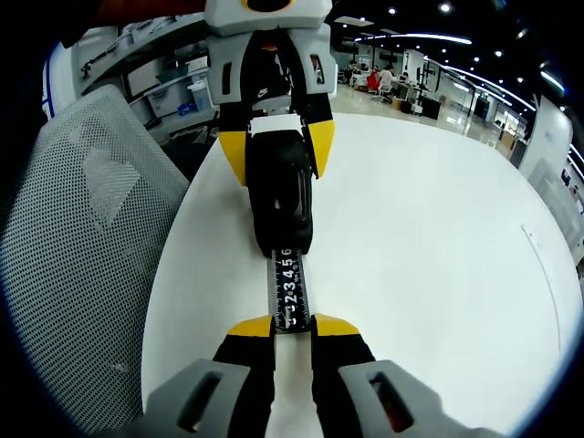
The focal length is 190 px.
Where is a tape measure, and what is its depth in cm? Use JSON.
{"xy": [290, 312], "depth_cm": 11.4}
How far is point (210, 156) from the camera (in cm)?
29.8
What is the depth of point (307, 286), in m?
0.144
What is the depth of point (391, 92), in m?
3.444
